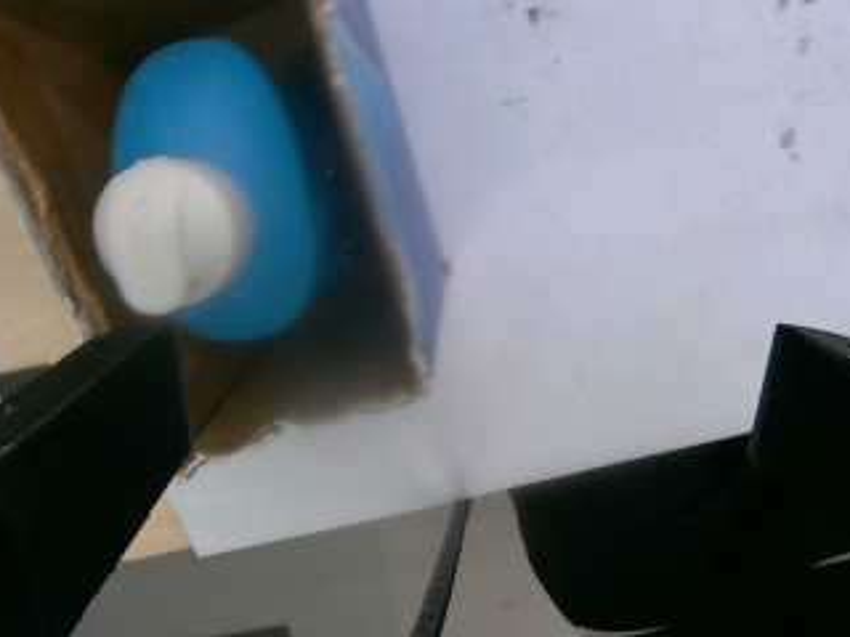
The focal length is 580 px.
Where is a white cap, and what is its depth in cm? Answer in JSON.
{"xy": [171, 234], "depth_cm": 12.0}
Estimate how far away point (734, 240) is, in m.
0.305
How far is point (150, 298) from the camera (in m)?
0.121
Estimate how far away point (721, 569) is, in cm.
46.9
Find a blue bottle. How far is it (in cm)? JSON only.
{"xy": [227, 187], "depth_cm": 13.3}
